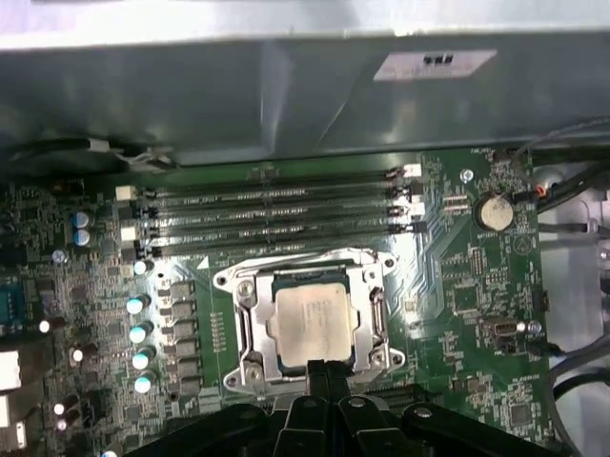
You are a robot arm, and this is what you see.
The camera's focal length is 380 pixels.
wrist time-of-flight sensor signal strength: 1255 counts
Q: Say the depth of the spot at pixel (541,171).
A: 244 millimeters
Q: what depth is the spot near (250,324) at
A: 203 millimeters
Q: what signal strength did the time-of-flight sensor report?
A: 1255 counts
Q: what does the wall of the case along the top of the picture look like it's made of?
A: it looks like it's made of grey sheet metal.
Q: Which one's further back, the coin battery near (493,211) or the spot at pixel (463,430)?
A: The coin battery near (493,211)
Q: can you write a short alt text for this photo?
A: a top-down view of a computer motherboard inside a metal case, with a black gripper reaching in from the bottom.
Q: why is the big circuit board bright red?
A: it isn't red, it's green
